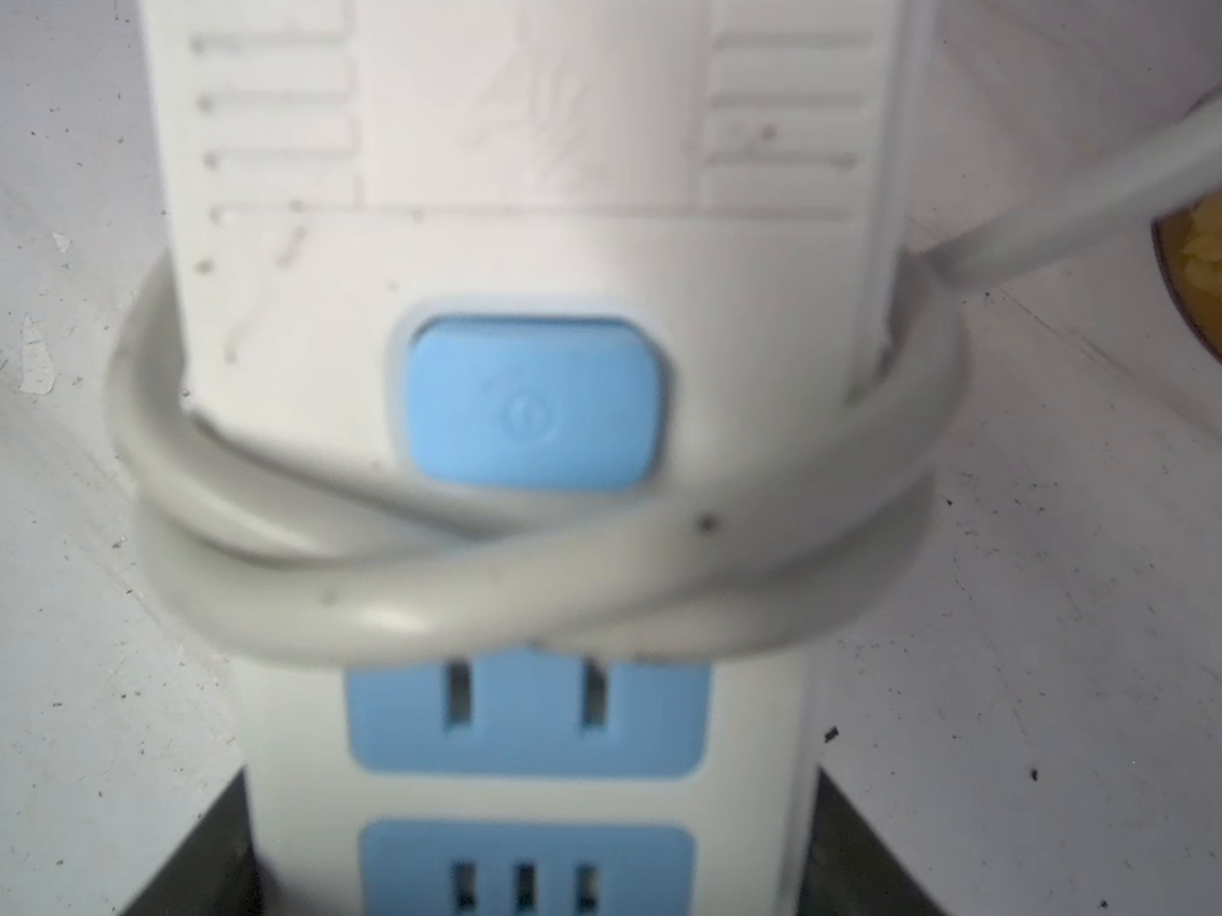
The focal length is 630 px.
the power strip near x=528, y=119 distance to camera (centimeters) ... 5
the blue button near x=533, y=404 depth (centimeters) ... 5
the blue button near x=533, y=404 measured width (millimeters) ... 14
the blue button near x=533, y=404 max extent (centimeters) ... 2
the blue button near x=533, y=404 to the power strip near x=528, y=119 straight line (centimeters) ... 2
